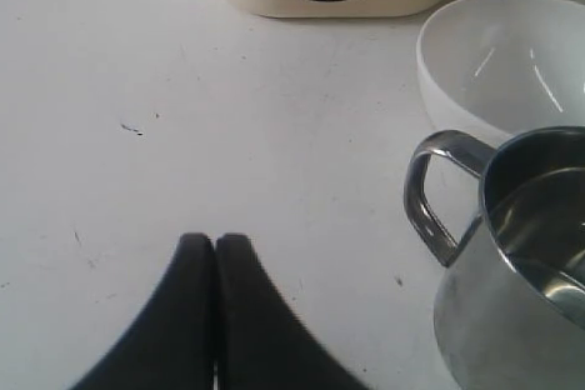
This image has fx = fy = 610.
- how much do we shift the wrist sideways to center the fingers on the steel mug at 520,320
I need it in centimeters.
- Right: 8.6 centimeters
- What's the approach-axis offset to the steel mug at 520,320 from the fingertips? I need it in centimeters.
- 4.2 centimeters
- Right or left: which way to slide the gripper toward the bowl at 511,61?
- Right
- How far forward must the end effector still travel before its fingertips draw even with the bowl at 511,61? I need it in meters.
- 0.234 meters
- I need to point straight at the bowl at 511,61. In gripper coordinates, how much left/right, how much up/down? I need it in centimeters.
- Right: 16.9 centimeters; down: 2.2 centimeters
